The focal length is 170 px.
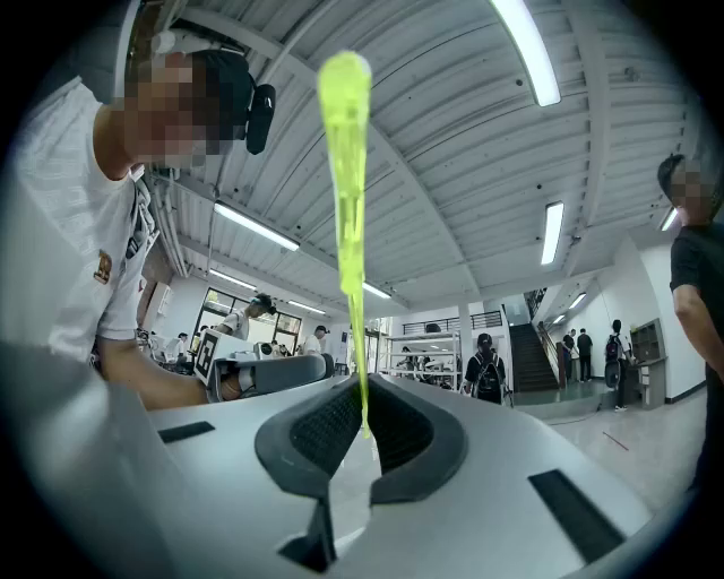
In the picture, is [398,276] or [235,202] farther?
[398,276]

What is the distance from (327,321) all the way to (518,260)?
599.8 cm

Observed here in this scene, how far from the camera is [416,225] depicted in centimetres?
233.0

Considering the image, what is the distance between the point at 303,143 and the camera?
1384 millimetres

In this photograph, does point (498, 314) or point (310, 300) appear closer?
point (310, 300)

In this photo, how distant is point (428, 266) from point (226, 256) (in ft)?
15.125

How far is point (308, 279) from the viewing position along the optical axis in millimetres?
4194

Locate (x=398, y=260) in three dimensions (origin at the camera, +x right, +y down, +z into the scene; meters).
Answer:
(0.650, -0.573, 3.169)

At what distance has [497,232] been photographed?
2.124 m

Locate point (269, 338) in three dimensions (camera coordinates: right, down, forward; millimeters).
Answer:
(-3405, 1723, 5584)

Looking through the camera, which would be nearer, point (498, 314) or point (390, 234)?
point (390, 234)

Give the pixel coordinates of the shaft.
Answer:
(348, 214)

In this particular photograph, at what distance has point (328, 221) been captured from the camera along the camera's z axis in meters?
2.393

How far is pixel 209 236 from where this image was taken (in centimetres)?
281.3

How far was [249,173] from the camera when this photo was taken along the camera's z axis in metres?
1.659

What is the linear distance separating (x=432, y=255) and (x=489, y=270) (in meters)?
1.375

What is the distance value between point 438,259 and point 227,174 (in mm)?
3565

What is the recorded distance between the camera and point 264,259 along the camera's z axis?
349.0 cm
